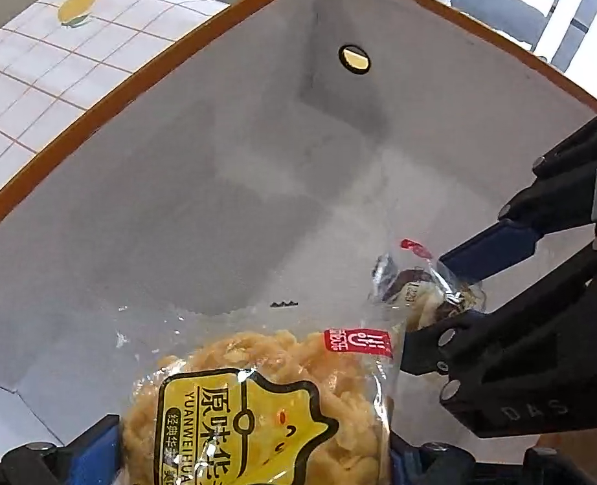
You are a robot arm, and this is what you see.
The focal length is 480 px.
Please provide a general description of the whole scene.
A grey container with a brown edge is viewed from above, with a packaged snack bearing a yellow label in the foreground. A smaller packaged item in clear wrapping is located near dark gripper fingers on the right. Part of a white surface with a grid pattern is visible at the upper left.
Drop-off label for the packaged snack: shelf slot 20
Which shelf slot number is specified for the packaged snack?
Slot 20
distance from camera to the yellow snack bag seen at (254,433) in cm? Digits only.
11.3
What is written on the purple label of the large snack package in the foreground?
The label is yellow, not purple; it bears Chinese characters and Latin lettering.
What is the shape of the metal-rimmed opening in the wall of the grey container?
Round
How far does pixel (254,173) lie from the point of view of this shot in cm? Digits only.
30.5
